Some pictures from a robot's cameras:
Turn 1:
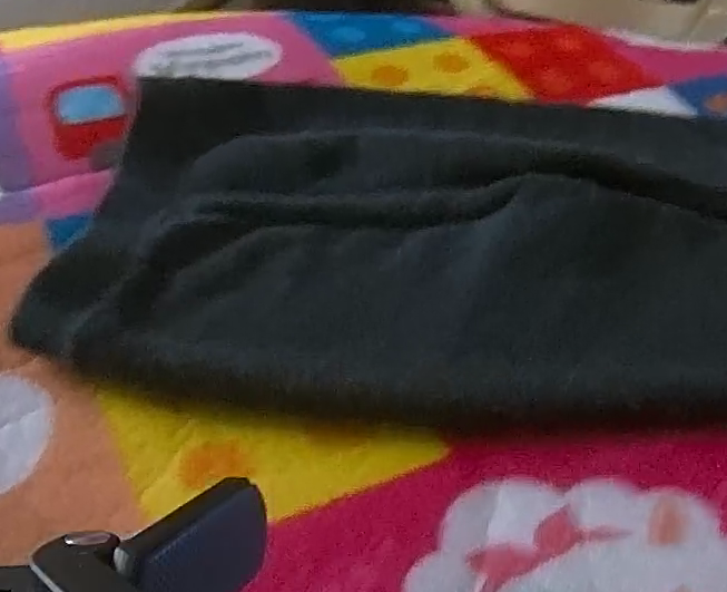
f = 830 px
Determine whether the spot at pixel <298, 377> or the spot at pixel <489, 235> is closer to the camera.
spot at pixel <298, 377>
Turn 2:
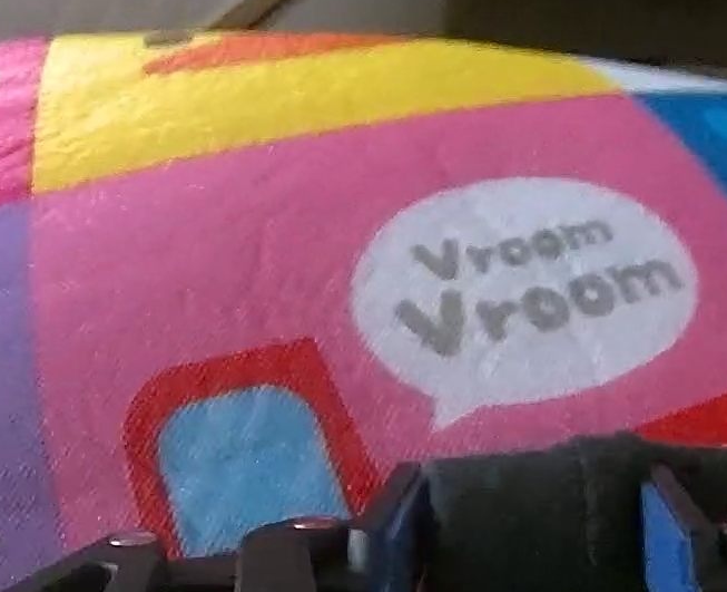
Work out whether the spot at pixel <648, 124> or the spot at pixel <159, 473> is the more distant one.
spot at pixel <648, 124>
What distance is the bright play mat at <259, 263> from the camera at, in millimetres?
198
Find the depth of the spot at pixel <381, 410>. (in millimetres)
174
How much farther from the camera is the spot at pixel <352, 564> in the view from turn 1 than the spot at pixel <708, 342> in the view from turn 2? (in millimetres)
35
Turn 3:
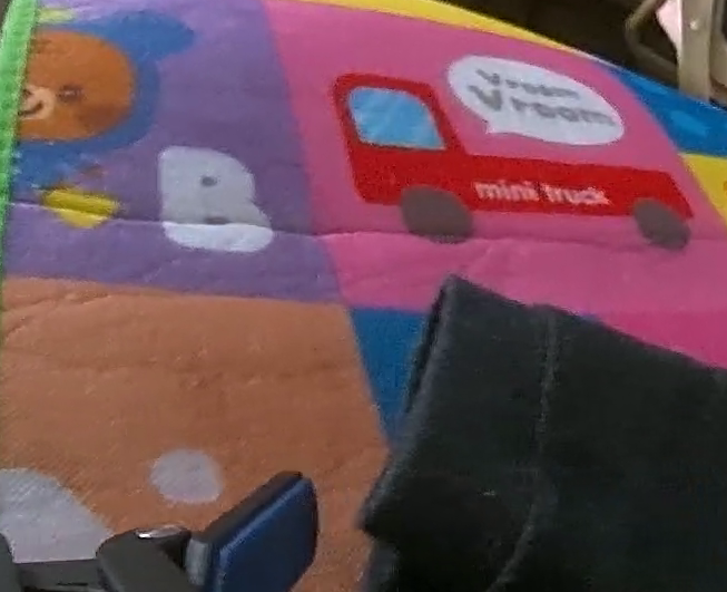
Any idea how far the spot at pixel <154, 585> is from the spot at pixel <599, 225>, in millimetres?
259
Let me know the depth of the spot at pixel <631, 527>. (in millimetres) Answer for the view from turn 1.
231
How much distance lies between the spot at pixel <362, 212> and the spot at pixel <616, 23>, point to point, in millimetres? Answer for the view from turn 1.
787
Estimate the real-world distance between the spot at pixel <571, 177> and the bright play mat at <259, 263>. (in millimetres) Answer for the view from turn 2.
87
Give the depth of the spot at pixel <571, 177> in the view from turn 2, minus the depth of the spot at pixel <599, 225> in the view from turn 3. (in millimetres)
-93
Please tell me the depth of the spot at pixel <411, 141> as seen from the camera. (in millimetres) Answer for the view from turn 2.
229
